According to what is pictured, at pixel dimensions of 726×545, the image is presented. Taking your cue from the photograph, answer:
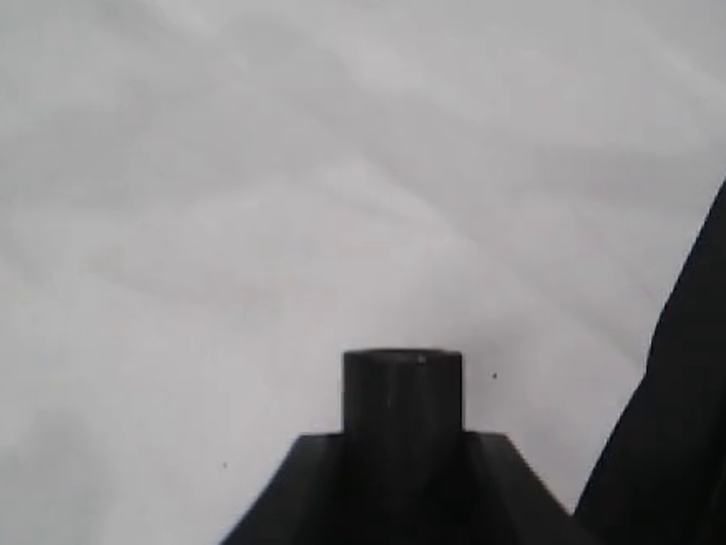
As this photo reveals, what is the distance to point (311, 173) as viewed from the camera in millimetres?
453

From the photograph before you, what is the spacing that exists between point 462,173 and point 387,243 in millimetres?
88

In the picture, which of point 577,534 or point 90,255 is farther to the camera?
point 90,255

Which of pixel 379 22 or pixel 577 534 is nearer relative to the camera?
pixel 577 534

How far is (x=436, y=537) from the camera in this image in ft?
0.345

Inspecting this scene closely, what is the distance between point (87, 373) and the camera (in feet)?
1.115

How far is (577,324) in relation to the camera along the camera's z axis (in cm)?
46.1

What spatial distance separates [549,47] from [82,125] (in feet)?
1.198

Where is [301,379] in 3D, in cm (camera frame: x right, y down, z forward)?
(-2.8, 4.9, 37.4)

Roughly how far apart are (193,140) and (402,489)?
356mm

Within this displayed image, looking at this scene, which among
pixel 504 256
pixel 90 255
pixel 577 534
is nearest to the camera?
pixel 577 534

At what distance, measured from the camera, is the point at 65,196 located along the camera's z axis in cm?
38.5

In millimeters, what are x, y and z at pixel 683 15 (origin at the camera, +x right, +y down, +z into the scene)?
(258, -207, 657)

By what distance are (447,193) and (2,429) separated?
273 millimetres

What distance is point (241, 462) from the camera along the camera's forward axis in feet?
1.119

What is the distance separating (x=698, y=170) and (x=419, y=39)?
0.230 m

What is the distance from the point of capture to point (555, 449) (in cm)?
40.4

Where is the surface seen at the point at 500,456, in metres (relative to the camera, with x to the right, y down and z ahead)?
(0.018, 0.024, 0.106)

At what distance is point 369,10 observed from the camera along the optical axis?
564mm

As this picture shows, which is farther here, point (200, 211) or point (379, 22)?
point (379, 22)

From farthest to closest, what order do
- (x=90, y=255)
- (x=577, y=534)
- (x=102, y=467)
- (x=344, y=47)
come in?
(x=344, y=47)
(x=90, y=255)
(x=102, y=467)
(x=577, y=534)

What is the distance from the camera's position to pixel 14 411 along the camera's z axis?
32.1 centimetres

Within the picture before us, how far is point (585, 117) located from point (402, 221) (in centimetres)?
20.8
